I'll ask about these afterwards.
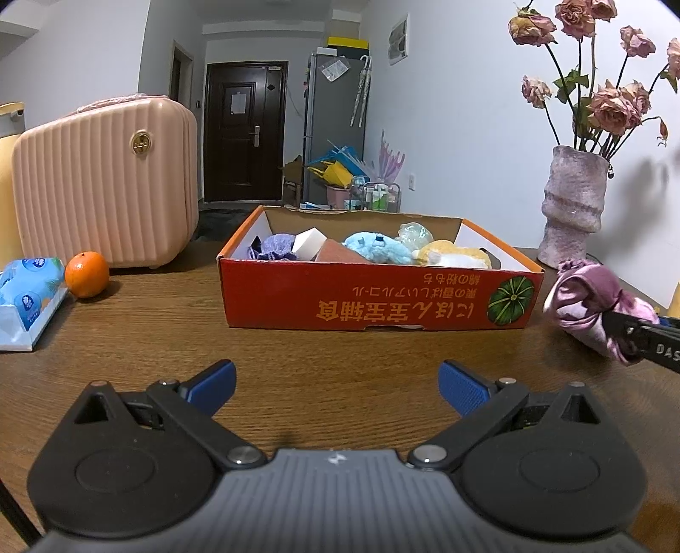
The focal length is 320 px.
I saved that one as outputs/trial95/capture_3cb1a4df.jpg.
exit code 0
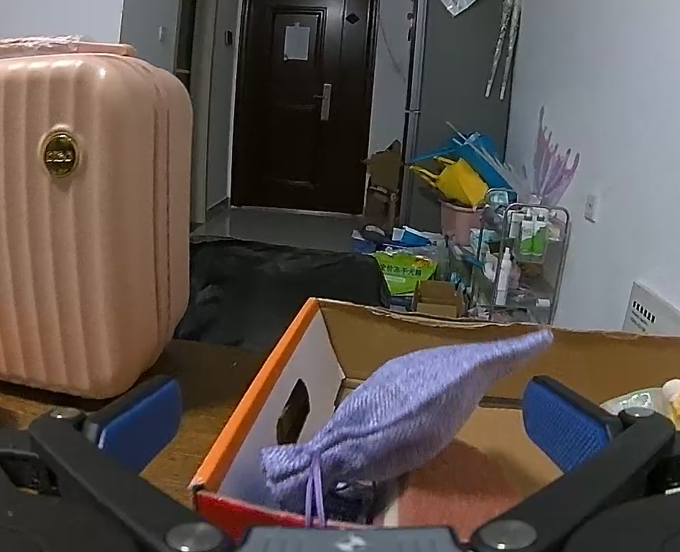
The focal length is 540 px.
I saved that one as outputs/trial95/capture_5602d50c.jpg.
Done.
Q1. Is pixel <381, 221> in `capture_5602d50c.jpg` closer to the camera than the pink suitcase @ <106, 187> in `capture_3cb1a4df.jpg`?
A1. no

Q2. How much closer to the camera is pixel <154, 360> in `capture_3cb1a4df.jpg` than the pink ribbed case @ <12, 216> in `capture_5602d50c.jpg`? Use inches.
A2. 2.4 inches

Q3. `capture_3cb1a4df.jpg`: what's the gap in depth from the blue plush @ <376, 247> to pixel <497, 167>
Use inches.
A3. about 25.9 inches

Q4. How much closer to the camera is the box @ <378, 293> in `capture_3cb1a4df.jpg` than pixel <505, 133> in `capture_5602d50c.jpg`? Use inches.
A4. 97.9 inches

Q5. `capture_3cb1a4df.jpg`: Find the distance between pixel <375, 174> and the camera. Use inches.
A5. about 97.7 inches

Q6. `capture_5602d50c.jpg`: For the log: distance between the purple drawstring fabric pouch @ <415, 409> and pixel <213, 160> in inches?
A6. about 165.0 inches

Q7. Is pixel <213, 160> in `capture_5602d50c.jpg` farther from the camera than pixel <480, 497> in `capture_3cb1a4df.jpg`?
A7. yes

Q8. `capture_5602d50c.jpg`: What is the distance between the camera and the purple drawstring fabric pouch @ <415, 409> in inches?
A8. about 8.0 inches

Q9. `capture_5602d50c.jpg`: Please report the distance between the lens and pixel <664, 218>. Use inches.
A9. about 46.8 inches

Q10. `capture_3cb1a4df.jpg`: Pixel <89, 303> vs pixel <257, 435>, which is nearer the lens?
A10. pixel <257, 435>

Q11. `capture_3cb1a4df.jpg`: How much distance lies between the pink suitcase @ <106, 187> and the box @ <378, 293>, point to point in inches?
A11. about 14.4 inches

